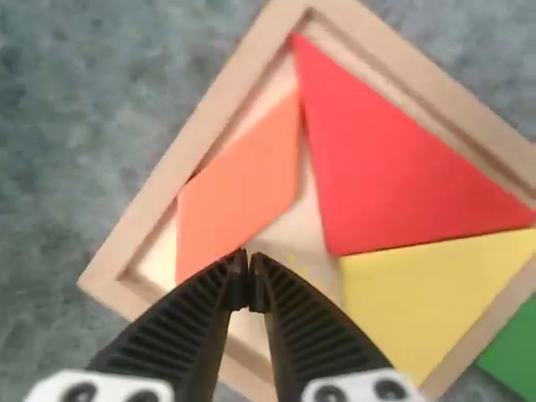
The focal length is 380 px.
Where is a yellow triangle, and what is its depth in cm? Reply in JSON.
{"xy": [419, 293], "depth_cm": 12.4}
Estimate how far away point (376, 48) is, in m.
0.12
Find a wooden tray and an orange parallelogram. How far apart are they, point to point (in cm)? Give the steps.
Wooden tray: pixel (194, 158), depth ~ 12.1 cm
Orange parallelogram: pixel (239, 197), depth ~ 12.4 cm
Difference across the image ~ 1.9 cm
Depth difference = 12.4 - 12.1 = 0.3 cm
Total distance = sqrt(difference across the image**2 + depth difference**2) = sqrt(1.9**2 + 0.3**2) = 1.9 cm
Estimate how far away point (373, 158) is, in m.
0.12
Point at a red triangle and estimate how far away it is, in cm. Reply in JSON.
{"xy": [385, 176], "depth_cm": 11.9}
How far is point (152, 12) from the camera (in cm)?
11.9
